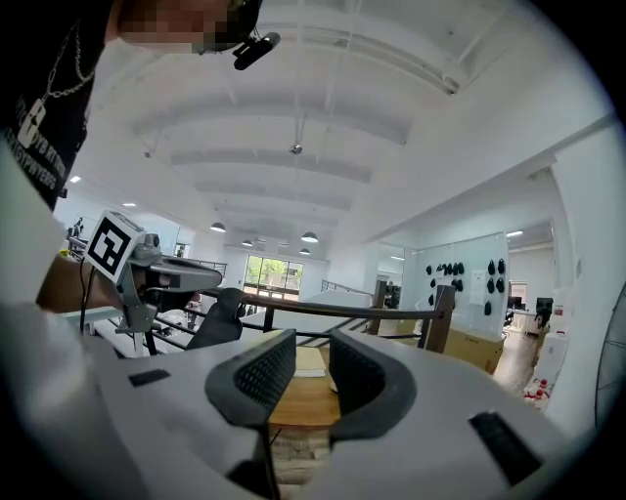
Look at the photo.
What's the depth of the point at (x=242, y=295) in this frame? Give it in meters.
Roughly 0.8 meters.
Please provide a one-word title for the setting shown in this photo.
Workspace
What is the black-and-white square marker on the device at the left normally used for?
Visual tracking and position estimation
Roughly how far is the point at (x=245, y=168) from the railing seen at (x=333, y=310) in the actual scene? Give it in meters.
Somewhere around 3.9 meters.
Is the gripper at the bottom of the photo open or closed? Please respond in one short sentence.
The gripper is open.
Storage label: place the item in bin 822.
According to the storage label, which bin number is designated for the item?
Bin 822
